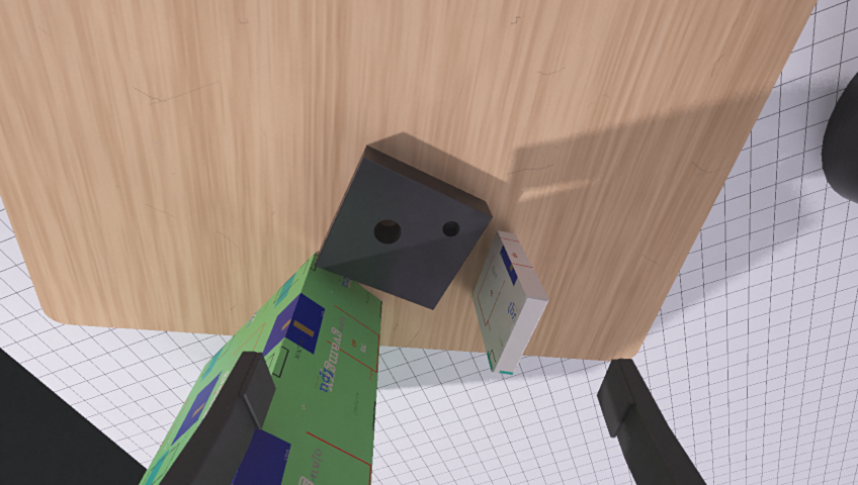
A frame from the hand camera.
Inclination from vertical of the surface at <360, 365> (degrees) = 0 deg
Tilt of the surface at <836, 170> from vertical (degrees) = 1 deg
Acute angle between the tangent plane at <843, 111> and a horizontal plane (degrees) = 90 deg
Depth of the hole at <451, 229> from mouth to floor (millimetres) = 7 millimetres
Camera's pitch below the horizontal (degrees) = 61 deg
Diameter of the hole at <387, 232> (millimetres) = 13 millimetres
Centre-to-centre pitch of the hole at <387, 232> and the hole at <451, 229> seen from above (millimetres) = 31 millimetres
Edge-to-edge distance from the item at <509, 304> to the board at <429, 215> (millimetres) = 14 millimetres
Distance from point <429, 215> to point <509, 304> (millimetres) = 56 millimetres
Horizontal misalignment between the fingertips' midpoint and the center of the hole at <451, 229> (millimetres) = 16 millimetres
